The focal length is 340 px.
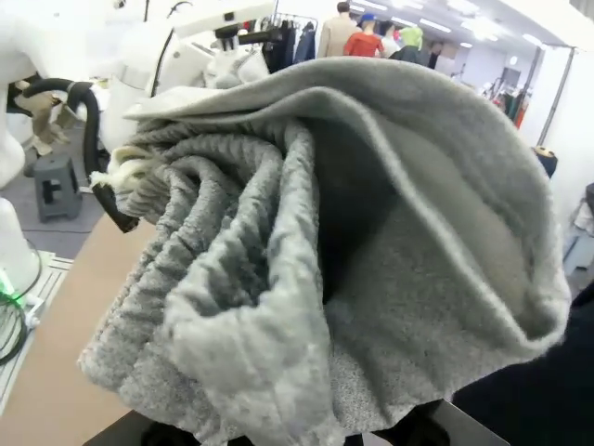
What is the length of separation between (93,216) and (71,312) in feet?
6.330

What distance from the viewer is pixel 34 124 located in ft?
6.661

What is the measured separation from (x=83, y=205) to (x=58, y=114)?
946mm

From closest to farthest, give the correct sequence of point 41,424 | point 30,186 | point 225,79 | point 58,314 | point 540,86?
1. point 225,79
2. point 41,424
3. point 58,314
4. point 30,186
5. point 540,86

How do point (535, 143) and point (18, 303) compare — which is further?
point (535, 143)

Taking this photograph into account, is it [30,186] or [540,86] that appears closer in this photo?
[30,186]

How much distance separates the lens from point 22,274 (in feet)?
2.260

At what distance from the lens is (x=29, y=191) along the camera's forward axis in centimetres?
219.0

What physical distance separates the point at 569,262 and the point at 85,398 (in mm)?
3429

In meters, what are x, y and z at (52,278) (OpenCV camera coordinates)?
(-0.695, 0.130, 0.766)

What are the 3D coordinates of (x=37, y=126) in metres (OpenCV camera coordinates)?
(-2.135, -0.865, 2.061)

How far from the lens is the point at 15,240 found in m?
0.652

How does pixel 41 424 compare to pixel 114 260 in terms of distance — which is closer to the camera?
pixel 41 424

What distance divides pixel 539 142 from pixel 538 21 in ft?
5.406

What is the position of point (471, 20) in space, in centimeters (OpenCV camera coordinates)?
(302.7, -369.4, 448.2)

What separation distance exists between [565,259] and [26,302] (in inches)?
141.23

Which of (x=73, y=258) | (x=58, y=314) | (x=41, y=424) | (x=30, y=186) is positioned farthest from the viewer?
(x=30, y=186)

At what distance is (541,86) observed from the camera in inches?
118.72

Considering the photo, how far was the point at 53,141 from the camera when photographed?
2.339m

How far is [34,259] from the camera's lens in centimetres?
75.4

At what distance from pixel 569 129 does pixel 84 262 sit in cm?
387.1

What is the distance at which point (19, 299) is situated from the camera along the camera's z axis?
0.663 meters

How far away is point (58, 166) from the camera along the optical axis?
1.873m
